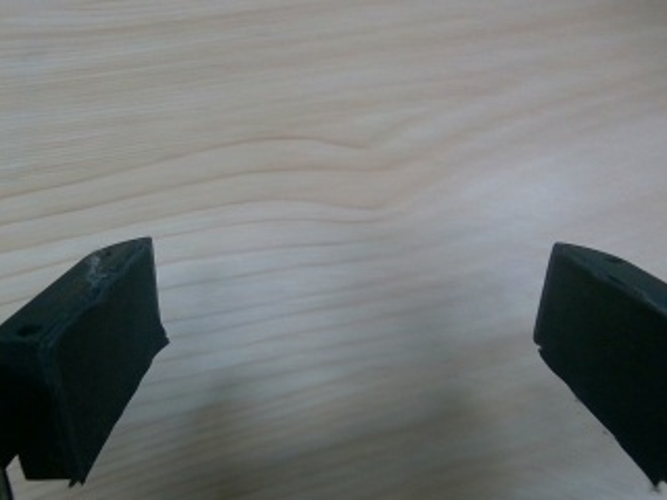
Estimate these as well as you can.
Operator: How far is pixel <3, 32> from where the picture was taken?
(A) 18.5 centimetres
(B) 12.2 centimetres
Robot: A
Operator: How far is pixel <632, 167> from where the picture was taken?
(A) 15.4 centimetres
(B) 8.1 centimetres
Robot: A
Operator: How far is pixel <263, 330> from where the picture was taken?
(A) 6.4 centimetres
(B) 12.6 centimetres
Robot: B
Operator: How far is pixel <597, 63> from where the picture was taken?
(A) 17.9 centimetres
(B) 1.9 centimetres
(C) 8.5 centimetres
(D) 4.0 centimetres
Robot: A
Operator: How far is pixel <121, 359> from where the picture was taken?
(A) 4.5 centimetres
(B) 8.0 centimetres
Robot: B
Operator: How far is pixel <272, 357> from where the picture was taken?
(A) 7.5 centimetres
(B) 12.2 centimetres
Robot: B
